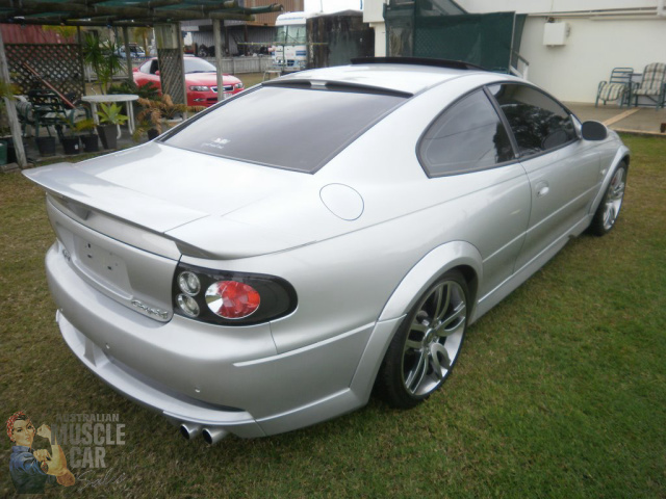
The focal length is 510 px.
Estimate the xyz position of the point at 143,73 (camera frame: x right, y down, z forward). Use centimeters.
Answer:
(-511, -474, 1361)

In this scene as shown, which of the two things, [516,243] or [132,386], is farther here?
[516,243]

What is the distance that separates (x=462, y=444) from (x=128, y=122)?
373 inches

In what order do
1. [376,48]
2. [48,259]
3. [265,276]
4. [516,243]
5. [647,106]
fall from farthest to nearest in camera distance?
1. [376,48]
2. [647,106]
3. [516,243]
4. [48,259]
5. [265,276]

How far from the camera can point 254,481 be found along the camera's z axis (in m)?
2.00

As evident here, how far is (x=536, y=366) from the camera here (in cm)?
269

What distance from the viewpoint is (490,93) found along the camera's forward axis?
286 centimetres

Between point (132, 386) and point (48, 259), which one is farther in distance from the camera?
point (48, 259)

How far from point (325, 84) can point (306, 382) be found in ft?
5.47

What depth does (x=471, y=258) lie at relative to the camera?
238cm

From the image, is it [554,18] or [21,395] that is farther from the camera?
[554,18]

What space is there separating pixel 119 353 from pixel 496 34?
41.9 feet

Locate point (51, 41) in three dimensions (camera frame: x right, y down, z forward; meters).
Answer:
(-8.36, -6.19, 15.02)

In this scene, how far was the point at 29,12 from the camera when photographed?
24.2ft

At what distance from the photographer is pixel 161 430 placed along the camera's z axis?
88.5 inches

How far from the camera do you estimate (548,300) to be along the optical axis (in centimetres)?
338

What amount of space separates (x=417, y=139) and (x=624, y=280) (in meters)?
2.31

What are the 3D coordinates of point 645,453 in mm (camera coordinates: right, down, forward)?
(1310, 856, 2119)

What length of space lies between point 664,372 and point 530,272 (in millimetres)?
903

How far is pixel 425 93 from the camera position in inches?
97.3

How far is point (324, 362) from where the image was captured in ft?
5.99

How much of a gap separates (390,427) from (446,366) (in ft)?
1.50

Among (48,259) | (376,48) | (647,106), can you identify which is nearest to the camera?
(48,259)
